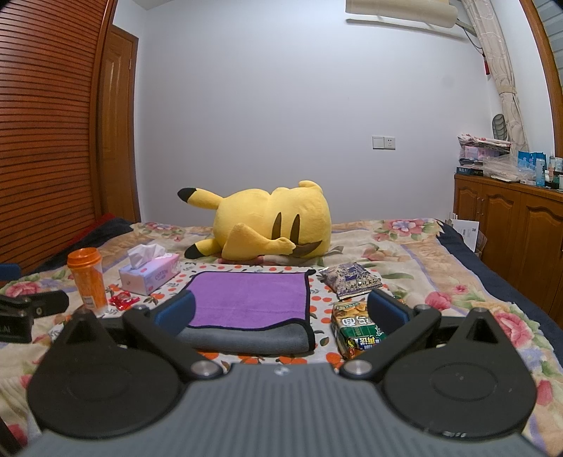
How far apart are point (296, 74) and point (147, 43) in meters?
1.450

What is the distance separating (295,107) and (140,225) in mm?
1311

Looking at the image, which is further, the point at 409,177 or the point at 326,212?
the point at 409,177

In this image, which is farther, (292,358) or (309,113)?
(309,113)

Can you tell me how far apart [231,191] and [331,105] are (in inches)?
38.61

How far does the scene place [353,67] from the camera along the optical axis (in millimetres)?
1603

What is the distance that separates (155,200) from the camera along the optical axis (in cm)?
203.6

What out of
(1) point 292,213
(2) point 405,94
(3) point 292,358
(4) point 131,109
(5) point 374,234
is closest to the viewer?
(3) point 292,358

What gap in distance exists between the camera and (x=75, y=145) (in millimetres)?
803

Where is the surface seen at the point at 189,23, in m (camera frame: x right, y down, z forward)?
(-0.806, -1.794, 1.611)

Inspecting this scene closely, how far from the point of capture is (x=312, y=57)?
1617mm

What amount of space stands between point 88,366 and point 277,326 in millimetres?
400

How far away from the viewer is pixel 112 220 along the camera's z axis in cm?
100.2

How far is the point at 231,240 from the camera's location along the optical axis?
75.7 centimetres

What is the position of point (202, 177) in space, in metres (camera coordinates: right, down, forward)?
(-0.627, -0.410, 1.940)

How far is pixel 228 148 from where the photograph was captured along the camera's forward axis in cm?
186.1

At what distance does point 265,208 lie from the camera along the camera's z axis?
2.731 ft

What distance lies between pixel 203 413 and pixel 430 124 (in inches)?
83.36

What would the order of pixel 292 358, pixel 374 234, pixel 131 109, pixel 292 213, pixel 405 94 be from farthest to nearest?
pixel 131 109, pixel 405 94, pixel 374 234, pixel 292 213, pixel 292 358

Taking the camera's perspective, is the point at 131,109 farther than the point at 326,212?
Yes

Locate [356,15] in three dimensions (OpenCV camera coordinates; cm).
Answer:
(58.4, -168.8, 147.0)

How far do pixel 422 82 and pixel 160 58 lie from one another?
2166 mm

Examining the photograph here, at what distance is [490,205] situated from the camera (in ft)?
4.014
